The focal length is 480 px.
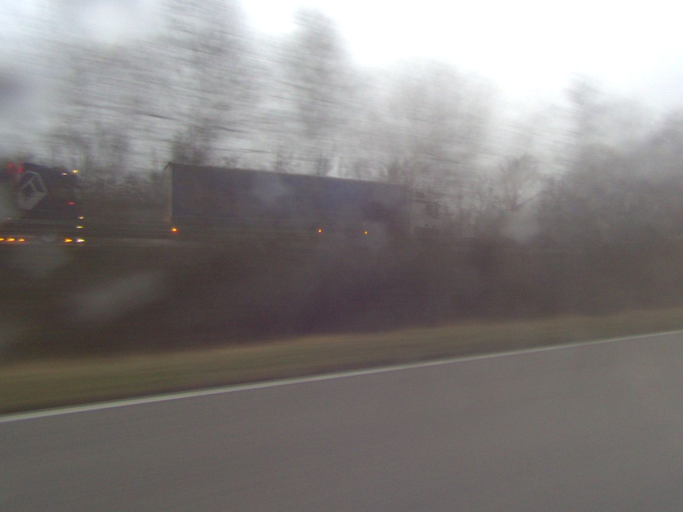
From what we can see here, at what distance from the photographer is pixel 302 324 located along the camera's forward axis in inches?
394

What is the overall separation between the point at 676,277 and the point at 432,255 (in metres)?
11.0

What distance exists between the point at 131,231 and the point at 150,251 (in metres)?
0.68

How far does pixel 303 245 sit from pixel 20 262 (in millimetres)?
4986

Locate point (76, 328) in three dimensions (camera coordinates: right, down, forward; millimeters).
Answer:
(-4371, 1141, 8283)

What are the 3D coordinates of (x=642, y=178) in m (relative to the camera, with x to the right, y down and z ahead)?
(11.01, -2.73, 16.65)

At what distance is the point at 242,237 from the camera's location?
395 inches

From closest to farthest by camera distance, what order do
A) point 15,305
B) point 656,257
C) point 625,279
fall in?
point 15,305
point 625,279
point 656,257

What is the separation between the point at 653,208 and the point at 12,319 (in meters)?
19.4

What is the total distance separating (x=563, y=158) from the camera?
53.6 ft

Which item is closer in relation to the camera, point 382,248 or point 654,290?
point 382,248

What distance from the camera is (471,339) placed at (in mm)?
7636

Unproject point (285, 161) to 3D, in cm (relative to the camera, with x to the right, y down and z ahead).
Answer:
(-135, -222, 1173)

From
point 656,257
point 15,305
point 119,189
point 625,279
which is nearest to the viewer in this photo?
point 15,305

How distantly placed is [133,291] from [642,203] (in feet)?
59.0

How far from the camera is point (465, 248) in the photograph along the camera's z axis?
1252 centimetres

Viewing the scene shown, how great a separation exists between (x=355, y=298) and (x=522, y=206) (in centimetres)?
646

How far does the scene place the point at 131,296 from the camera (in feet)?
28.1

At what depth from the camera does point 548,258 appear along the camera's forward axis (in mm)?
16254

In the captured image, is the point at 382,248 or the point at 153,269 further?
the point at 382,248

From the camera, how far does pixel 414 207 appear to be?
12.8m

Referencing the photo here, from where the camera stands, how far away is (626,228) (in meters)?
17.3

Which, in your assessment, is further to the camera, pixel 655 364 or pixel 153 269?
pixel 153 269
